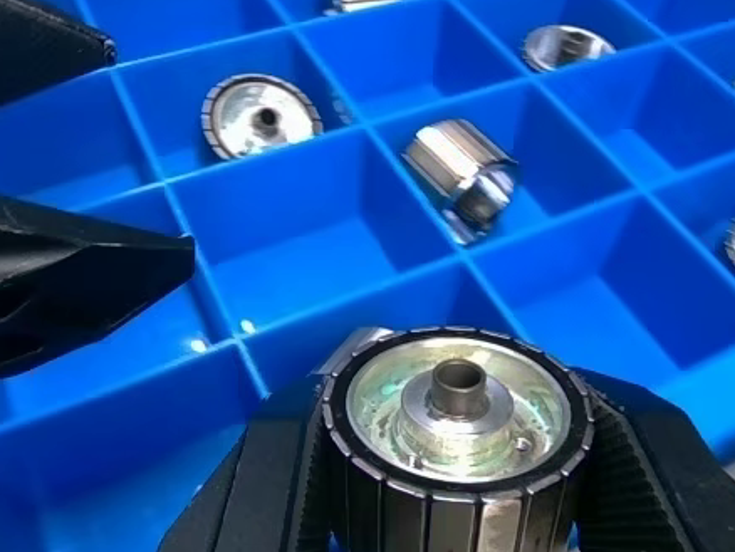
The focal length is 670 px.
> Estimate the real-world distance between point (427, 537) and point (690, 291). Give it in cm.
12.5
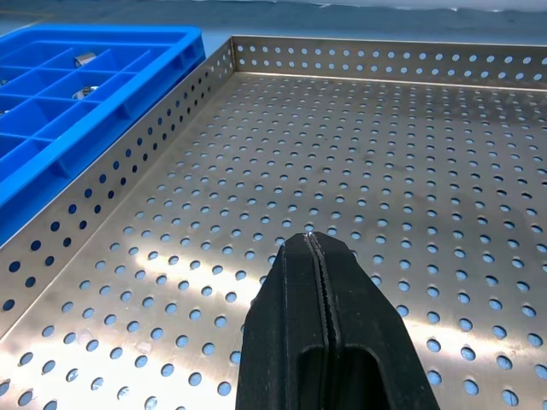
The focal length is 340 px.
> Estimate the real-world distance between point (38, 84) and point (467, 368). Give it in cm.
45.1
